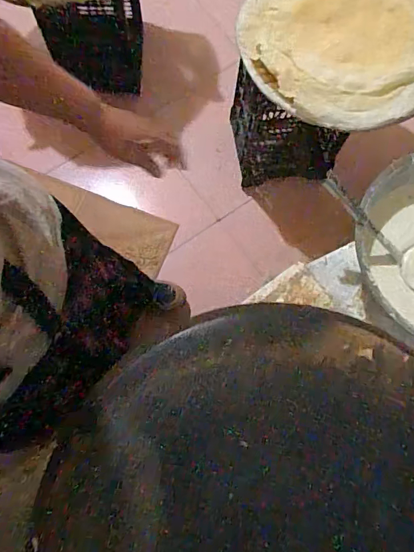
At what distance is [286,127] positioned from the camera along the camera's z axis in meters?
1.445

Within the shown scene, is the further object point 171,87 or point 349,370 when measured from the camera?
point 171,87

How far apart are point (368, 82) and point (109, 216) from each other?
2.752ft

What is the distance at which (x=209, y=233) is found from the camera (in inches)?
59.27

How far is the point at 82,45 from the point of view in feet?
4.266

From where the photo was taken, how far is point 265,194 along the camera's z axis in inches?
59.03

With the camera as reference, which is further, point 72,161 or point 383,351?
point 72,161

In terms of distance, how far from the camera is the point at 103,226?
1.351m

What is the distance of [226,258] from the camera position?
4.847 ft

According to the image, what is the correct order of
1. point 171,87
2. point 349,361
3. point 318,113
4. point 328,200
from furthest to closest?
point 171,87 → point 328,200 → point 318,113 → point 349,361

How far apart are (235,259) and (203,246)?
0.406 ft

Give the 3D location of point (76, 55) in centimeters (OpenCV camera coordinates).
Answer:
(-40.4, -68.2, 130.1)

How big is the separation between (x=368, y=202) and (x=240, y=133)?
32.65 inches

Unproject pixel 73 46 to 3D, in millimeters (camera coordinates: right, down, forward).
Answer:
(-403, -693, 1269)

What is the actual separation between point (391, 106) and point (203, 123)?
0.705 meters

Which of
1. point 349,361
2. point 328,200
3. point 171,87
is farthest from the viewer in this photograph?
point 171,87

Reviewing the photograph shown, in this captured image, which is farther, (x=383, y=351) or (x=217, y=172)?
(x=217, y=172)

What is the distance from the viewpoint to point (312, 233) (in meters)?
1.436

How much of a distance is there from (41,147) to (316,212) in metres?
0.972

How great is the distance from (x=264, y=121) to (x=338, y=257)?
780 millimetres

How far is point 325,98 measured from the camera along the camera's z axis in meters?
1.069

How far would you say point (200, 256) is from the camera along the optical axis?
148.9 centimetres

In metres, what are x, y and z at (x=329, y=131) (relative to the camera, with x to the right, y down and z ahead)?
(0.404, -0.480, 1.411)
